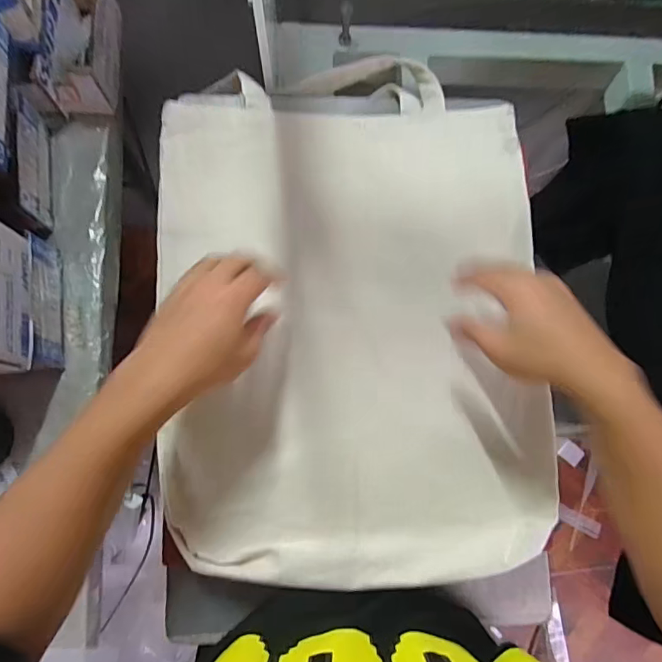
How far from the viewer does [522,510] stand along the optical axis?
434mm

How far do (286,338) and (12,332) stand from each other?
29.1 cm

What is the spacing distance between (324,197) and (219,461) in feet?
0.980

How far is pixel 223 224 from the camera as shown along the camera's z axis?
1.645 ft

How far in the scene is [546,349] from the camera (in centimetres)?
34.3

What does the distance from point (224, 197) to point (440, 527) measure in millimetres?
407

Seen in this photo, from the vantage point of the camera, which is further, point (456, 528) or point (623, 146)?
point (623, 146)

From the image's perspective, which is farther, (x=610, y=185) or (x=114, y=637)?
(x=114, y=637)

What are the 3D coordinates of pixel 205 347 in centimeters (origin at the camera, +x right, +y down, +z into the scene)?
(-9.5, 1.5, 35.4)

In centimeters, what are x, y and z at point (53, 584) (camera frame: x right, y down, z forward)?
(-18.0, 16.6, 28.8)

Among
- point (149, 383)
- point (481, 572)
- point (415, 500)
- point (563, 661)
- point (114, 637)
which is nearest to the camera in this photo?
point (149, 383)

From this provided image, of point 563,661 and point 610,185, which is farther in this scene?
point 563,661

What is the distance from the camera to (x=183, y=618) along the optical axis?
43.3 cm

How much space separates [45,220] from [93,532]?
0.480m

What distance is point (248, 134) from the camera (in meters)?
0.527

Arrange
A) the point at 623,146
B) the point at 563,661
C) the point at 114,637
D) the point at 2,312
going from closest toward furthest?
the point at 2,312
the point at 623,146
the point at 114,637
the point at 563,661

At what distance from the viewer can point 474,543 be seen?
0.413m

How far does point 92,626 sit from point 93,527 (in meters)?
0.360

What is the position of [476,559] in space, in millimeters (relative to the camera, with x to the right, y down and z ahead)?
(136, 214, 401)

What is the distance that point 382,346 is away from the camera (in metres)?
0.477

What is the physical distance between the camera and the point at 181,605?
1.424 feet

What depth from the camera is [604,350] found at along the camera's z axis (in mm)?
332

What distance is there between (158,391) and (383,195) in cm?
32.0
